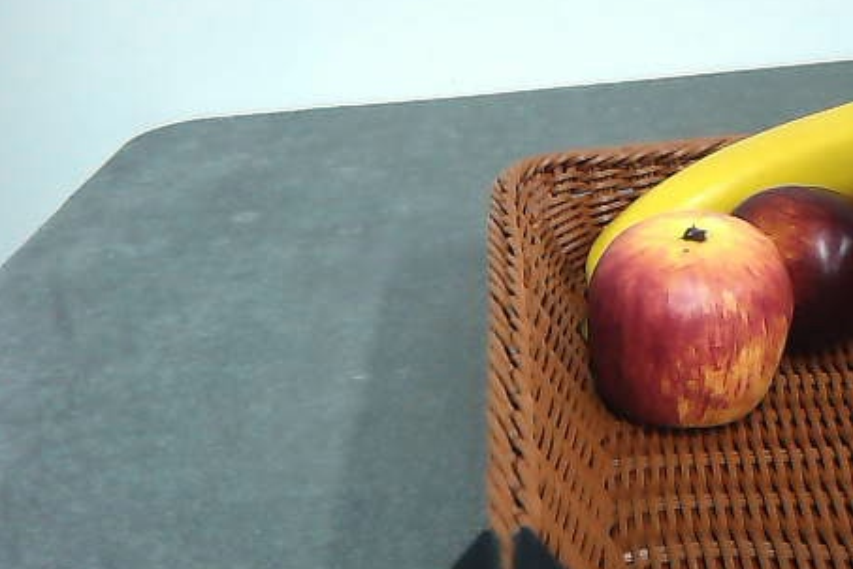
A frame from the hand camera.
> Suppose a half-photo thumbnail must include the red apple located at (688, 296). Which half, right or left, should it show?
right
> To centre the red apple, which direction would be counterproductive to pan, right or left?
left
